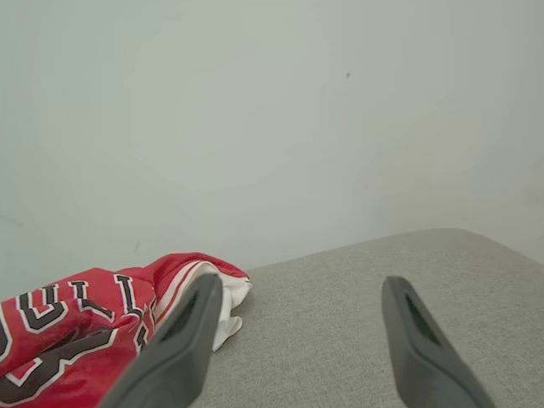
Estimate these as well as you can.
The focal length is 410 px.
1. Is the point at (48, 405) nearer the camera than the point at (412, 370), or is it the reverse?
the point at (412, 370)
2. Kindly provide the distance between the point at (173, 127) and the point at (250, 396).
roughly 42.6 cm
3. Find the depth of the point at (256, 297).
roughly 40.0 cm
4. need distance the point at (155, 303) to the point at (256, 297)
roughly 11.0 cm
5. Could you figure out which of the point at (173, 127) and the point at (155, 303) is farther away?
the point at (173, 127)
